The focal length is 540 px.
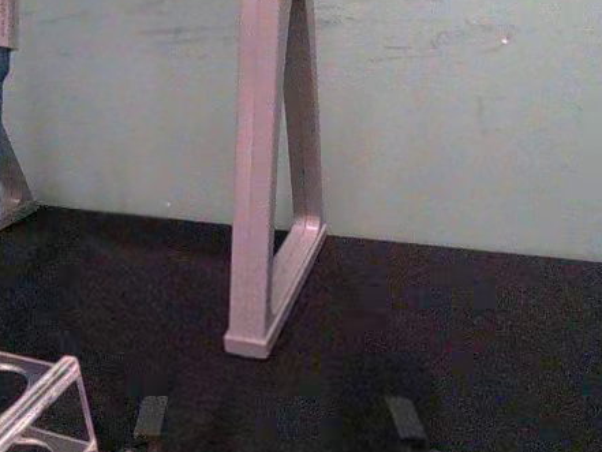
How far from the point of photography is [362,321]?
334 mm

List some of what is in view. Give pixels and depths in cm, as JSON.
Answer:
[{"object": "rack", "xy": [23, 428], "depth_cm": 15.3}]

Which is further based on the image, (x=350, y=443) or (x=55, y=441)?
(x=350, y=443)

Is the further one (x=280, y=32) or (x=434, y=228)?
(x=434, y=228)

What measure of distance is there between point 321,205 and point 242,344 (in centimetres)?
15.2

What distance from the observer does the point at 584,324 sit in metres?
0.336

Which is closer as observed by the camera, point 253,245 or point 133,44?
point 253,245

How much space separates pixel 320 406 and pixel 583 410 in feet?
0.413

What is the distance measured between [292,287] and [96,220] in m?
0.224

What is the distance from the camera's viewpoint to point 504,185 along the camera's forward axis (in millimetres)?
410

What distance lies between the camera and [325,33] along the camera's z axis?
1.300 ft

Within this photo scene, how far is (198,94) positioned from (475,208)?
236 millimetres

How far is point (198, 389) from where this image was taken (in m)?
0.274

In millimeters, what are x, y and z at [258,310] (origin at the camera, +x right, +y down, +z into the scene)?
(-24, 47, 293)

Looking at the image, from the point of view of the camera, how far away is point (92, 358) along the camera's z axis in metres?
0.295

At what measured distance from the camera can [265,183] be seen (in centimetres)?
28.0

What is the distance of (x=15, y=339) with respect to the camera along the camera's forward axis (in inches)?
12.18

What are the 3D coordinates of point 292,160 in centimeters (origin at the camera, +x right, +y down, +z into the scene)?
(-0.7, -4.7, 39.5)
